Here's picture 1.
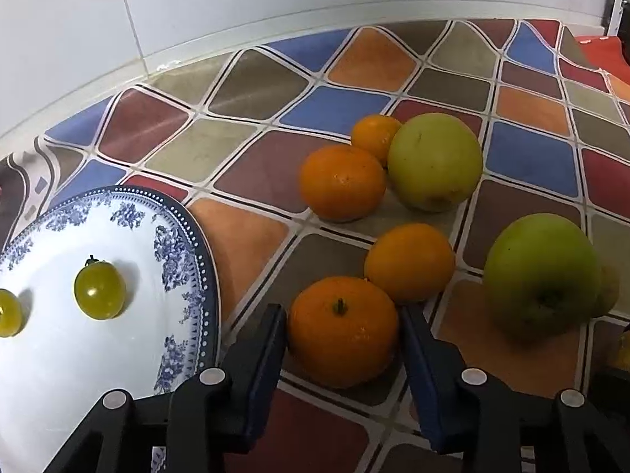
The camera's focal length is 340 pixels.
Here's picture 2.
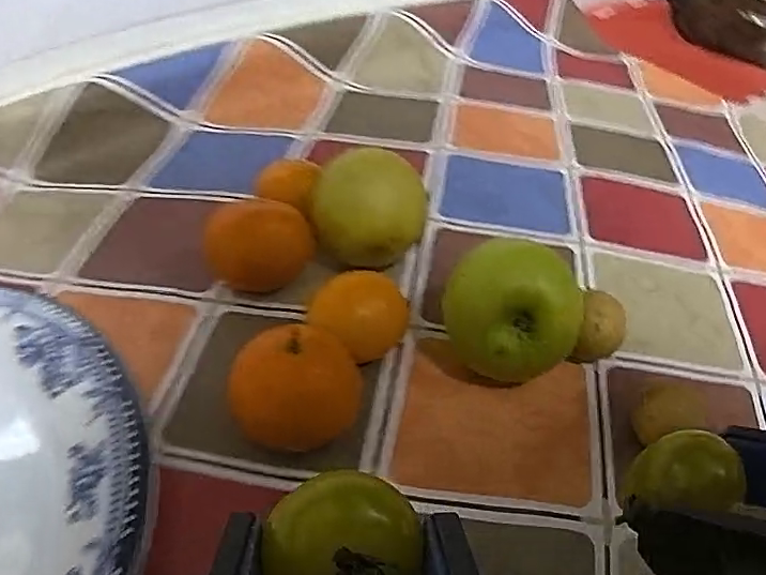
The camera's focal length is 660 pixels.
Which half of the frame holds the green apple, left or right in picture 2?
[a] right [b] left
a
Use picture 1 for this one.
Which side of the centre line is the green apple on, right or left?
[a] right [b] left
a
